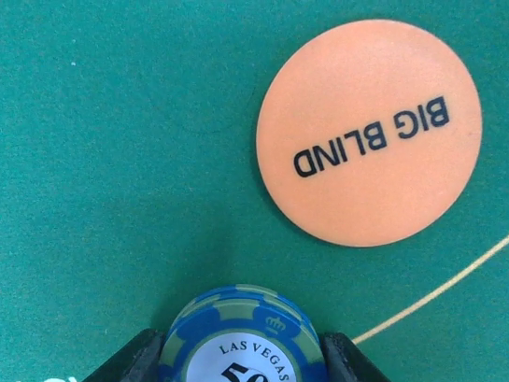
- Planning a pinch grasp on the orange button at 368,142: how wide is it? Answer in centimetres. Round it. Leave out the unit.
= 5
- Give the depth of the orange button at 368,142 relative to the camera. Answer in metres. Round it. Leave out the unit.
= 0.08
